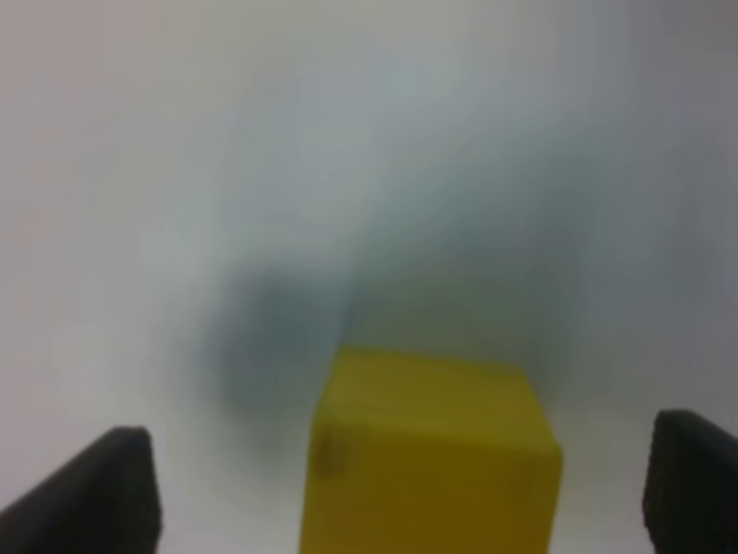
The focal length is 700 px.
(1) How far is the yellow block located at (436, 453) from where the fingertips are? (Unit: centimetres) Leave out the unit.
Solution: 1.3
